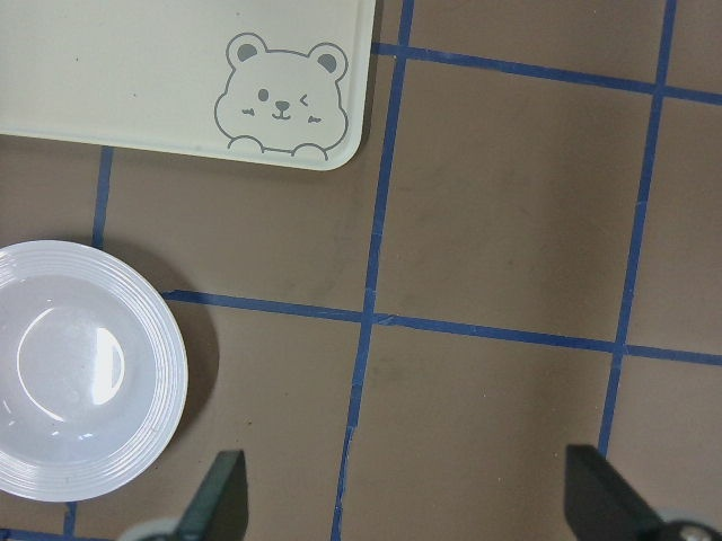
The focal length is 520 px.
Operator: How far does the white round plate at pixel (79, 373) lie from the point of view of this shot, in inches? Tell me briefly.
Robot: Close to 18.4 inches.
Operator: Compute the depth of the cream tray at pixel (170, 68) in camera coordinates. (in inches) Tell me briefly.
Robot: 17.9 inches, roughly.
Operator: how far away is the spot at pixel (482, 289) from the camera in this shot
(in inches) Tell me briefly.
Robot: I'd estimate 19.0 inches.
